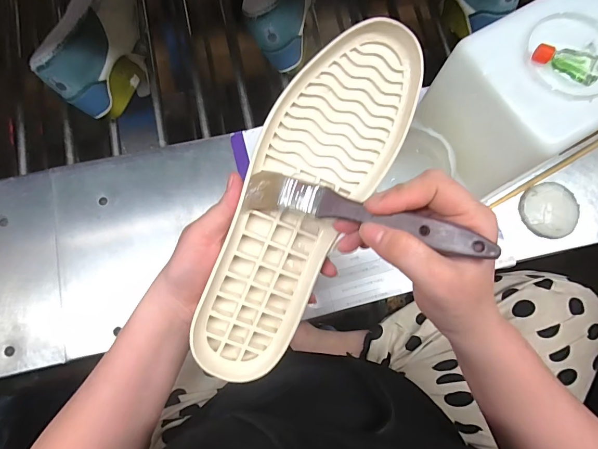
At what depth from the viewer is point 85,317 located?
16.18 inches

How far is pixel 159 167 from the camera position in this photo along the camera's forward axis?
17.77 inches

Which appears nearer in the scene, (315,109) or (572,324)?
(315,109)

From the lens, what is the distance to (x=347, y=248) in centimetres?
25.6

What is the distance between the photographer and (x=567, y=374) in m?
0.441

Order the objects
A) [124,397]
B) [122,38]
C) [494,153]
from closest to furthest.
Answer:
[124,397] → [494,153] → [122,38]

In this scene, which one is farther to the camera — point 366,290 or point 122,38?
point 122,38

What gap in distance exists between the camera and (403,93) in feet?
0.956

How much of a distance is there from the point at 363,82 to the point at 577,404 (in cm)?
29.0

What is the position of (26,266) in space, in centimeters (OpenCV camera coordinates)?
(-32.8, 5.1, 42.3)

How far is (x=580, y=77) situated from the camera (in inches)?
11.65

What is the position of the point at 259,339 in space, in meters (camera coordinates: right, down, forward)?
(-0.034, 0.099, 0.303)

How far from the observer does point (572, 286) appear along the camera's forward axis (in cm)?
48.4

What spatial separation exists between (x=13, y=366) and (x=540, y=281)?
65.7 cm

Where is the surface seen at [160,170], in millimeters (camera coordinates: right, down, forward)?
(-177, -69, 450)

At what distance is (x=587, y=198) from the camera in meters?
0.442

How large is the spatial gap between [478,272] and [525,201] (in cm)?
28.5

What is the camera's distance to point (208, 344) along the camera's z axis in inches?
11.59

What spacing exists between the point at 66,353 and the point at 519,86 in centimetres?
53.6

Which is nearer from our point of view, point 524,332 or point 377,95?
point 377,95

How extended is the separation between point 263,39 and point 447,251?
1.211 ft

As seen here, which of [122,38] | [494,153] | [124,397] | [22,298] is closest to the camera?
[124,397]

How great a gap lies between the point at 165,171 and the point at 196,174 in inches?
1.60
